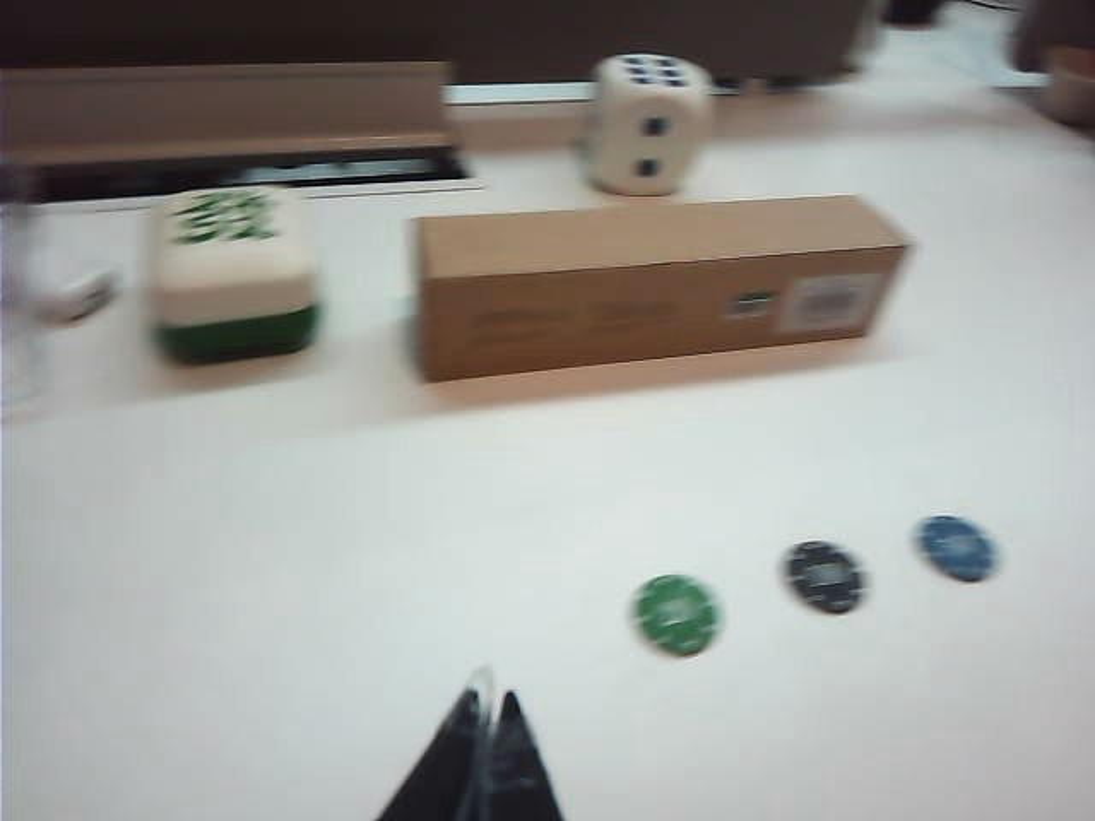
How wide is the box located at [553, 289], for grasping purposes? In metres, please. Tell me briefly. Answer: To fit around the box located at [553, 289], the fingers should spread 0.093 m.
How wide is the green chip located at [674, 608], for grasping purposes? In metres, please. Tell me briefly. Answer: To fit around the green chip located at [674, 608], the fingers should spread 0.037 m.
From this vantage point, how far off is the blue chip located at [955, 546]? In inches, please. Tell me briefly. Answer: The blue chip located at [955, 546] lies at roughly 15.2 in from the camera.
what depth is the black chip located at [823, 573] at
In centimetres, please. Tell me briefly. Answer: The distance from the camera to the black chip located at [823, 573] is 36.6 cm.
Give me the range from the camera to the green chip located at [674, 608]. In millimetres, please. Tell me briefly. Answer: The depth of the green chip located at [674, 608] is 345 mm.
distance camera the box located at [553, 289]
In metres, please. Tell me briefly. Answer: From where the picture was taken, the box located at [553, 289] is about 0.419 m away.
